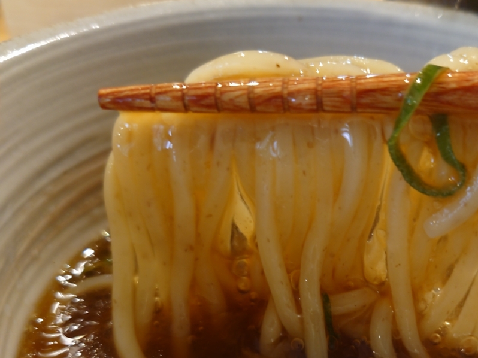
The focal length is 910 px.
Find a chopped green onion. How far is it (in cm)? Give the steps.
Position in the image: (438, 131)
Opposite edges: (423, 67), (433, 195)
Size in the image = sqrt((433 - 423)**2 + (195 - 67)**2) = 128 px
True size ~ 1.8 cm
Distance = focal length * true size / size in the image = 910 * 1.8 / 128 = 12.8 cm
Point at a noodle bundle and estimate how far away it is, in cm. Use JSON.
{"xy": [333, 219], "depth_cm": 14.2}
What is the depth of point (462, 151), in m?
0.133
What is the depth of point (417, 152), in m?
0.134
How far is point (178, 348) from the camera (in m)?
0.149
